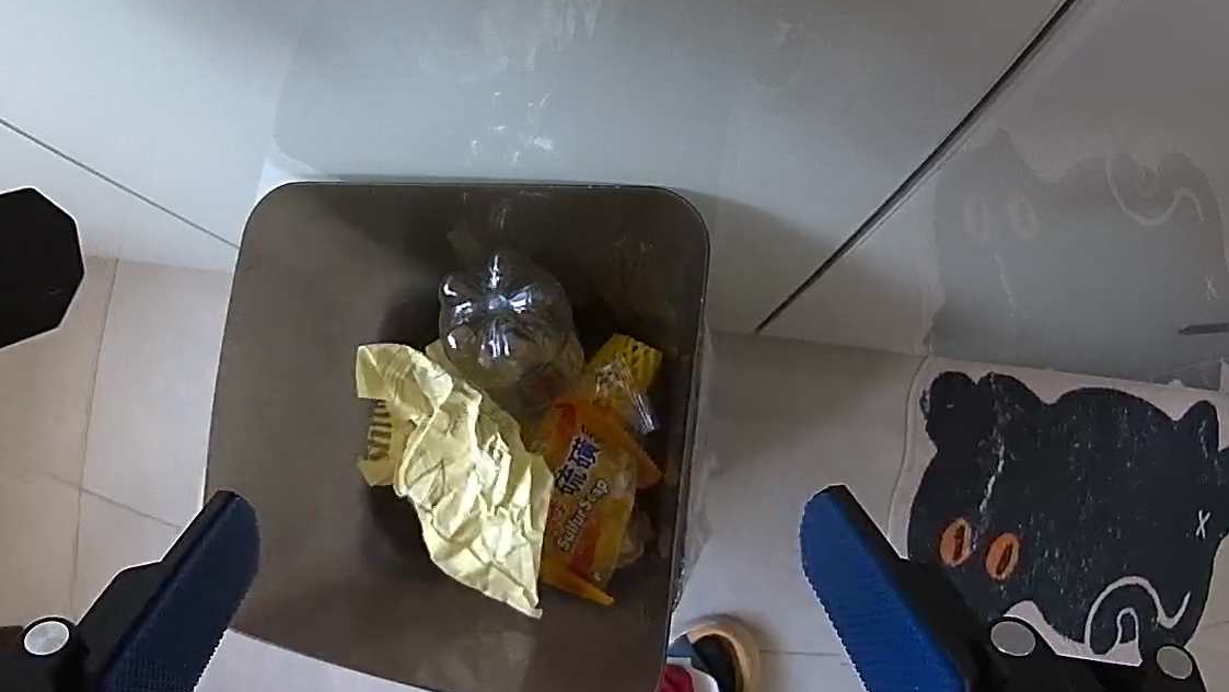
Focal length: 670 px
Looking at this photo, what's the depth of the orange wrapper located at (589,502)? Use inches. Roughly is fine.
I'd say 13 inches.
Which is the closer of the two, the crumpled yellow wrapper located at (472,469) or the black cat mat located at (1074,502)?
That's the crumpled yellow wrapper.
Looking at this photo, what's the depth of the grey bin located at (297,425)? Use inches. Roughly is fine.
Approximately 12 inches.
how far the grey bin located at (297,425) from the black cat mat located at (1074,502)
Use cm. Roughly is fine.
Close to 70 centimeters.
